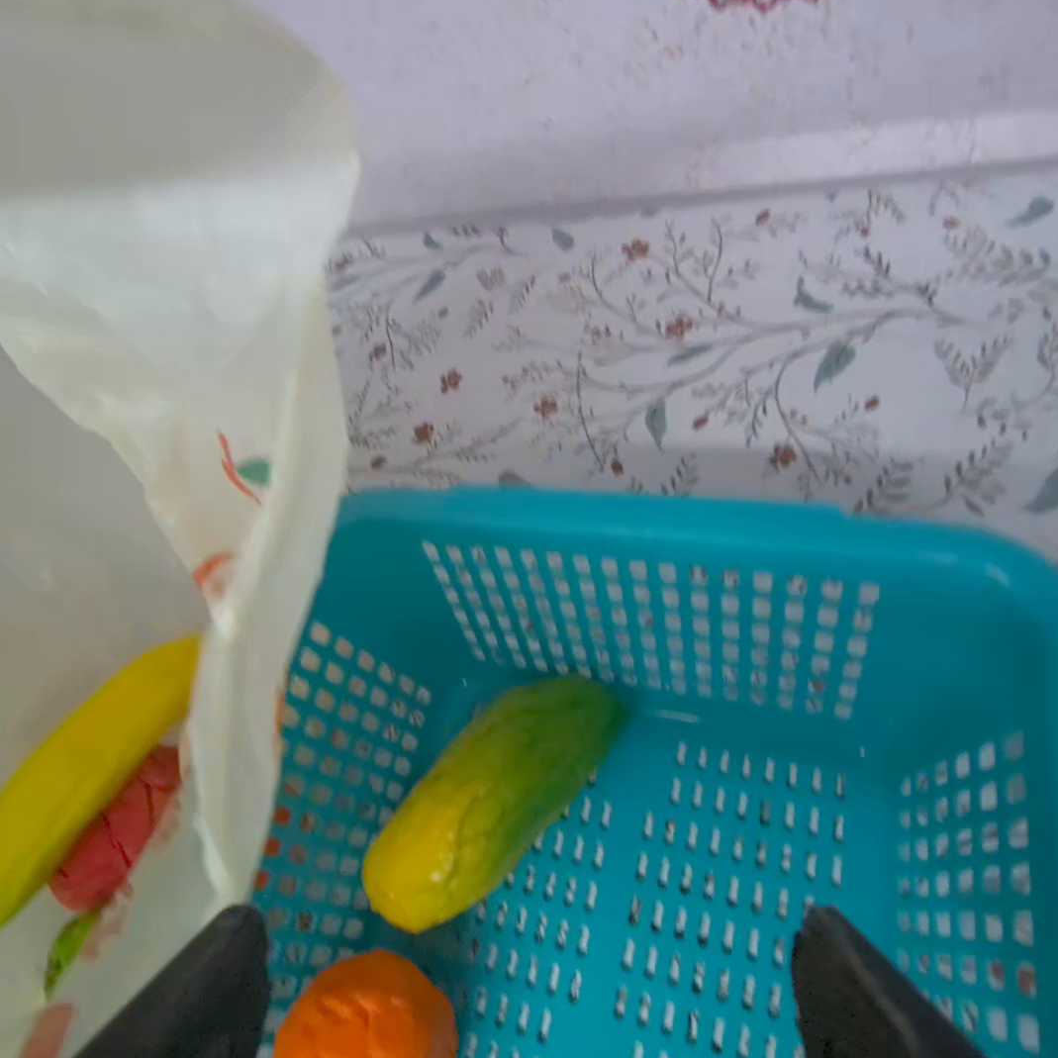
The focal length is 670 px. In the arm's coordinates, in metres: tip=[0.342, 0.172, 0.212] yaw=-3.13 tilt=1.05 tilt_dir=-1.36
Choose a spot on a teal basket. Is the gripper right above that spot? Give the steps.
Teal basket: pixel (865, 753)
Going straight down, the gripper lands at: (687, 980)
Gap right in the picture ≈ 0.080 m
Gap up in the picture ≈ 0.071 m
Picture right, in the arm's axes = (cos(yaw), sin(yaw)) = (cos(-3.13), sin(-3.13)) = (-1.000, -0.012)
Picture up, in the arm's axes = (-sin(yaw), cos(yaw)) = (0.012, -1.000)
Move = gap right * picture right + gap up * picture up = 0.080 * (-1.000, -0.012) + 0.071 * (0.012, -1.000) = (-0.079, -0.072) m
Goal = tip + move = (0.342, 0.172) + (-0.079, -0.072) = (0.263, 0.100) m
Length of the move = sqrt((-0.079)^2 + (-0.072)^2) = 0.107 m
Lined up (within 0.02 m)? 0.107 >= 0.02, so no
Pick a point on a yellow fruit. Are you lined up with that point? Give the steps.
Yellow fruit: pixel (79, 766)
Going straight down, the gripper lands at: (687, 980)
Gap right in the picture ≈ -0.223 m
Gap up in the picture ≈ 0.071 m
Picture right, in the arm's axes = (cos(yaw), sin(yaw)) = (cos(-3.13), sin(-3.13)) = (-1.000, -0.012)
Picture up, in the arm's axes = (-sin(yaw), cos(yaw)) = (0.012, -1.000)
Move = gap right * picture right + gap up * picture up = -0.223 * (-1.000, -0.012) + 0.071 * (0.012, -1.000) = (0.224, -0.068) m
Goal = tip + move = (0.342, 0.172) + (0.224, -0.068) = (0.566, 0.104) m
Length of the move = sqrt(0.224^2 + (-0.068)^2) = 0.234 m
Lined up (within 0.02 m)? 0.234 >= 0.02, so no
